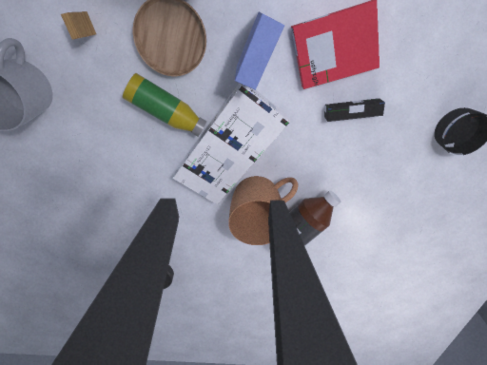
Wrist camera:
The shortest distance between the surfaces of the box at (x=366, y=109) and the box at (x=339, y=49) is 39 mm.
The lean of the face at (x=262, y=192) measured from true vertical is 2 degrees.
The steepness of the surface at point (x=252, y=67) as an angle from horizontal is 0 degrees.
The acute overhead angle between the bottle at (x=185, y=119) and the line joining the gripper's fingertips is 32 degrees.
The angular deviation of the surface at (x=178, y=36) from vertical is 90 degrees.
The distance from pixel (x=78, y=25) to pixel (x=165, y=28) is 113 mm.
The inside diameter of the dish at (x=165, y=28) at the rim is 100 mm.
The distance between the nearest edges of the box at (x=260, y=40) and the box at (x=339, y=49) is 22 mm.
